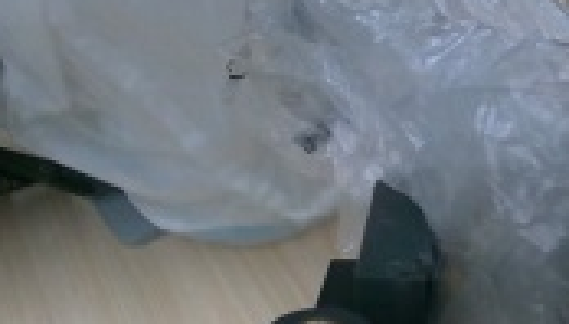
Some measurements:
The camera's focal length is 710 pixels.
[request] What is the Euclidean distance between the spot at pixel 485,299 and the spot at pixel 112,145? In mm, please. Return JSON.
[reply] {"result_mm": 251}
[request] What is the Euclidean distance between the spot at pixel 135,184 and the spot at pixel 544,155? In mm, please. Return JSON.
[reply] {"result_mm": 265}
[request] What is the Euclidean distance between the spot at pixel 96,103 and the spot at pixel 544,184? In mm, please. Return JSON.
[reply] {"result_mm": 233}
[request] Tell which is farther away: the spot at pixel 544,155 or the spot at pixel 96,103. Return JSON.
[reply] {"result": "spot at pixel 96,103"}
